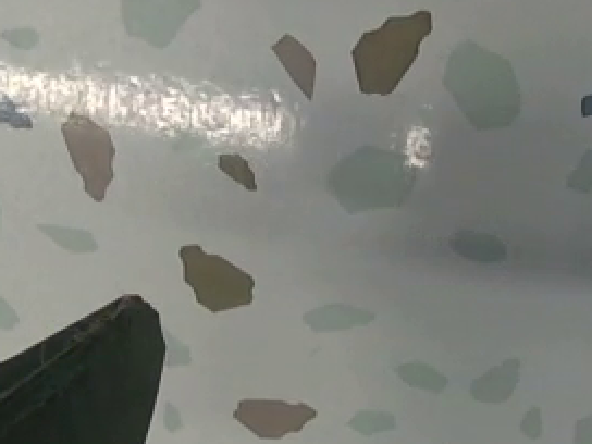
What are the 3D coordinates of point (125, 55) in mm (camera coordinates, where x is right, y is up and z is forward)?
(-36, 36, 189)

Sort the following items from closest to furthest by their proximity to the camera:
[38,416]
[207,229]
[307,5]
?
[38,416] → [307,5] → [207,229]

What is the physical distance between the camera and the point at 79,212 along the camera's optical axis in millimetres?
208

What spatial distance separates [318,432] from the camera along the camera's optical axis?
212mm

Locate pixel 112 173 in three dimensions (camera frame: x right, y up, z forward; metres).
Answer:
(-0.042, 0.011, 0.201)

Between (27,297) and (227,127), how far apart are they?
0.073 meters

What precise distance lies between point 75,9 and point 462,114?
8.6 cm

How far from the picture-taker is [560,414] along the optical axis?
0.627 ft

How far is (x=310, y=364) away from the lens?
0.675 feet

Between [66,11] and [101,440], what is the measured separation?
0.335 ft

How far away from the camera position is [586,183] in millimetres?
170

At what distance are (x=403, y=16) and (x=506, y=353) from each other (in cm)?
7.8

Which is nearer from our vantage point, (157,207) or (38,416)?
(38,416)

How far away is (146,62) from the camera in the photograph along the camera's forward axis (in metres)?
0.188

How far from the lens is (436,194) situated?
0.591 feet

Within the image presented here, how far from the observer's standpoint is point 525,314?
0.184 m

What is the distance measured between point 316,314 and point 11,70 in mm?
88

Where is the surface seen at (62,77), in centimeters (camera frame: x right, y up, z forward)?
(-5.1, 3.2, 19.6)

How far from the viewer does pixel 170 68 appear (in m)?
0.187

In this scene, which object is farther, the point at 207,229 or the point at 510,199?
the point at 207,229

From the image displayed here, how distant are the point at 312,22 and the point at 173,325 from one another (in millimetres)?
83

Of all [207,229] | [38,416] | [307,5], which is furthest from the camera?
[207,229]
